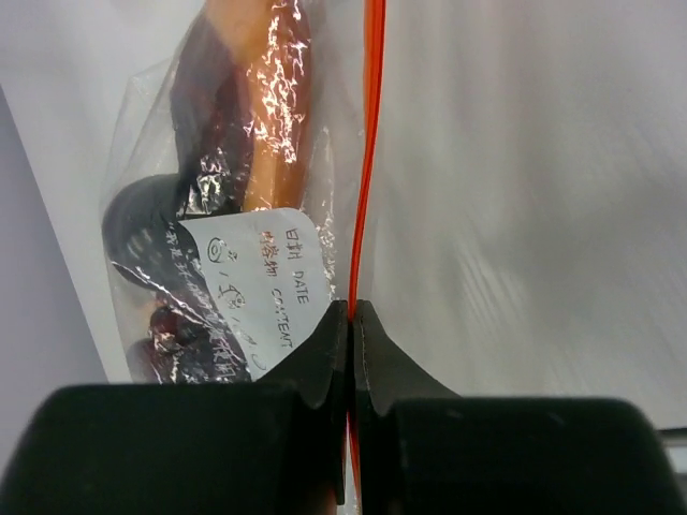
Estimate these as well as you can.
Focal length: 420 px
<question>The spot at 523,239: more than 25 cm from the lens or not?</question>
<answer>No</answer>
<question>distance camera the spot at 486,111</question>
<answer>Close to 15.2 cm.</answer>
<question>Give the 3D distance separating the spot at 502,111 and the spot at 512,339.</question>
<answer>Approximately 8.6 cm.</answer>
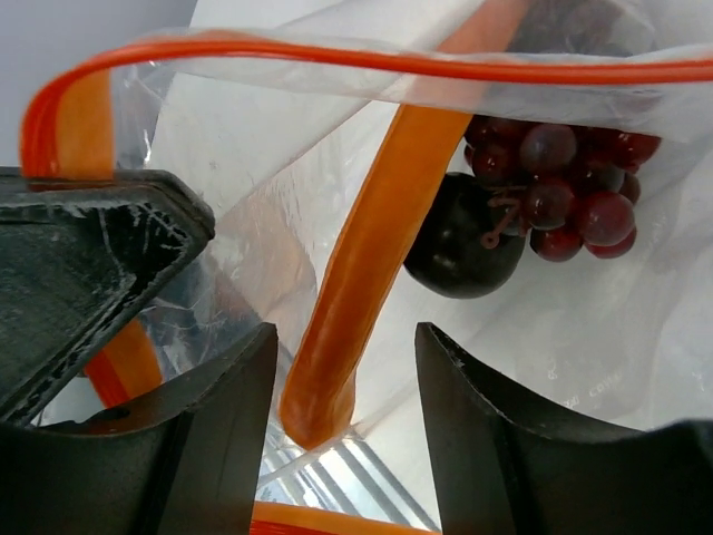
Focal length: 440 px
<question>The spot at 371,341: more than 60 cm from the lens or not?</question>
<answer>No</answer>
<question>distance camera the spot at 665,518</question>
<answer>Close to 3.8 cm.</answer>
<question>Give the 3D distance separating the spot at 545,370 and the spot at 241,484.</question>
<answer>Approximately 18.5 cm.</answer>
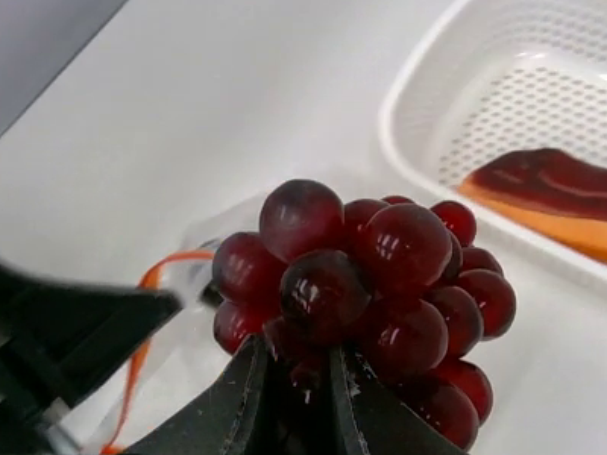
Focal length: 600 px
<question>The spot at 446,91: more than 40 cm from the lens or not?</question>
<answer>Yes</answer>
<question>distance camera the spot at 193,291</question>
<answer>Close to 55.8 cm.</answer>
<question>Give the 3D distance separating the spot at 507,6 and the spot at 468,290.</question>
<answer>Approximately 46.7 cm.</answer>
